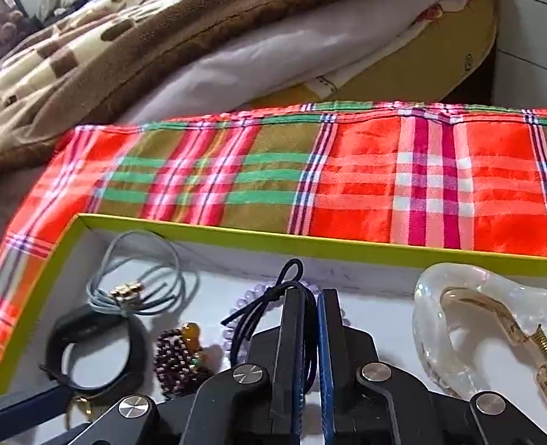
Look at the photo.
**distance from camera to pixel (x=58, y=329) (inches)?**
6.8 inches

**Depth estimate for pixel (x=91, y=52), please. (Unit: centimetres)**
62.3 centimetres

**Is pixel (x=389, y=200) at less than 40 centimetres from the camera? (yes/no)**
yes

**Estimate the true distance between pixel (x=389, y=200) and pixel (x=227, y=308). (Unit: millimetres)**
97 millimetres

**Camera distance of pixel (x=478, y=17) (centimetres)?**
55.7 centimetres

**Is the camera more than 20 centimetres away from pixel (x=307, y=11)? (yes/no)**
yes

